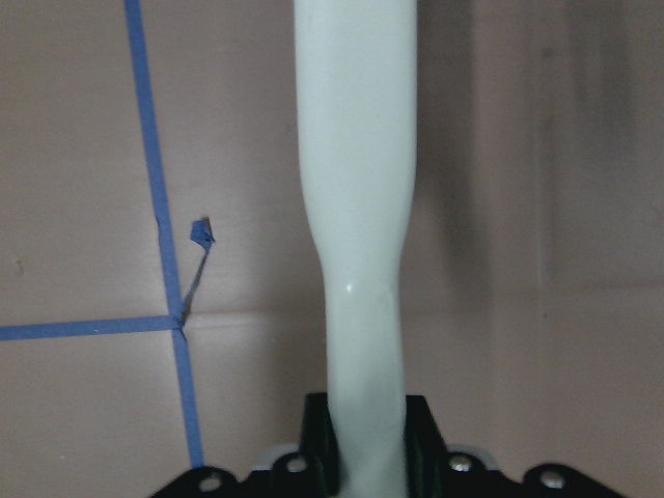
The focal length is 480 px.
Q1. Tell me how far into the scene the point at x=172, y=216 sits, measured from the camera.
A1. It's roughly 12.3 inches from the lens.

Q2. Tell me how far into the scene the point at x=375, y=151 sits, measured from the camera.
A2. It's roughly 5.3 inches from the lens.

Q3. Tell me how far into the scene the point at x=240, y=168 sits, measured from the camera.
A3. It's roughly 12.1 inches from the lens.

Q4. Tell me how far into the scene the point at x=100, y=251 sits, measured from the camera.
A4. It's roughly 12.6 inches from the lens.

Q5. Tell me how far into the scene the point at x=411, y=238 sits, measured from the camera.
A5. It's roughly 12.1 inches from the lens.

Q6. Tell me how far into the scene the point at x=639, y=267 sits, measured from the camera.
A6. It's roughly 12.0 inches from the lens.

